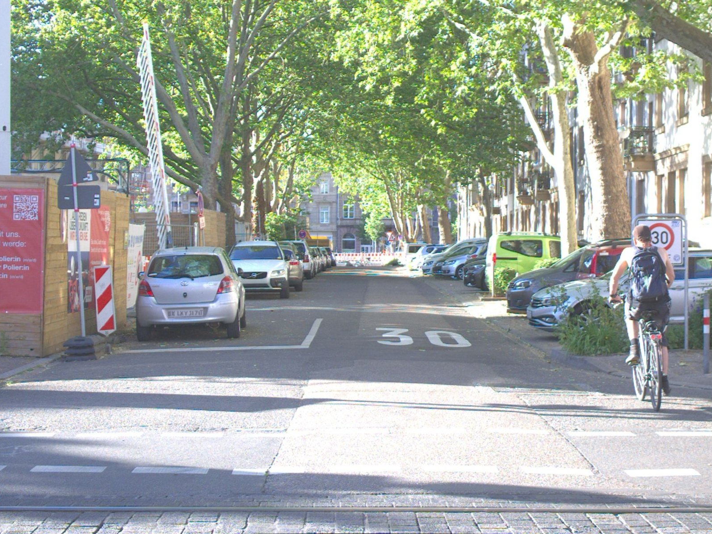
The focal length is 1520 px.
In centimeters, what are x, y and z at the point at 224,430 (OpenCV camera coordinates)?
(-115, 142, 1329)

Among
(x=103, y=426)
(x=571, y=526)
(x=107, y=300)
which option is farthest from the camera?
(x=107, y=300)

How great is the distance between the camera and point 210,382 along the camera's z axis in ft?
57.3

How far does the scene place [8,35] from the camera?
23.3 metres

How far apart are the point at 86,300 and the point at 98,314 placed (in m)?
2.37

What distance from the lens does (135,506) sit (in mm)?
9479

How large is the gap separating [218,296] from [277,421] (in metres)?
10.9

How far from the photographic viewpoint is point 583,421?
1397cm

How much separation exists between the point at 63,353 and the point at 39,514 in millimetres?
12894

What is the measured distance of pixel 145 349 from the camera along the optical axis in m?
22.9

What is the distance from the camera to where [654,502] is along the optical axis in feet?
31.9

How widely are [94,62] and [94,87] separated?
2736 mm

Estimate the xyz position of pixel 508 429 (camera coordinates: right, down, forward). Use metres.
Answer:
(1.31, 1.39, 13.09)

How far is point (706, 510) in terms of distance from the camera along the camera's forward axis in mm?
9523

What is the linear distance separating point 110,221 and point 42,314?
4.50 m

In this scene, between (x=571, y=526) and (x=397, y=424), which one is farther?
(x=397, y=424)

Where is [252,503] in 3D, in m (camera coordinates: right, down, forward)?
(-0.66, 1.48, 9.64)

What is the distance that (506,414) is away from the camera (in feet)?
46.8

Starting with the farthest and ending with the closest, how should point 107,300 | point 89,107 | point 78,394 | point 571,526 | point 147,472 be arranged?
point 89,107 → point 107,300 → point 78,394 → point 147,472 → point 571,526

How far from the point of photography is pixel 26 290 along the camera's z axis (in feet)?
69.7

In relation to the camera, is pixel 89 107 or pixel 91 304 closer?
pixel 91 304

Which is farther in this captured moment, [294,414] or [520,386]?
[520,386]

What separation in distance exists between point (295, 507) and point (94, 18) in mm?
50372
